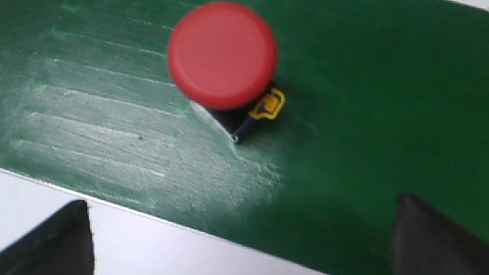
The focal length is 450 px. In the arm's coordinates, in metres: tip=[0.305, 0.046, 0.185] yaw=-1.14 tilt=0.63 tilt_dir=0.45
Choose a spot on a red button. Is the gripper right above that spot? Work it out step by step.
Red button: at (222, 46)
Where the gripper would land: (256, 233)
Gap right in the picture ≈ -0.009 m
Gap up in the picture ≈ 0.064 m
Picture right, in the arm's axes = (cos(yaw), sin(yaw)) = (cos(-1.14), sin(-1.14)) = (0.418, -0.909)
Picture up, in the arm's axes = (-sin(yaw), cos(yaw)) = (0.909, 0.418)
Move = gap right × picture right + gap up × picture up = -0.009 × (0.418, -0.909) + 0.064 × (0.909, 0.418) = (0.054, 0.035) m
New position = tip + move = (0.305, 0.046) + (0.054, 0.035) = (0.359, 0.081) m
Distance to move = √(0.054² + 0.035²) = 0.064 m
Lined up (within 0.02 m)? 0.064 ≥ 0.02, so no
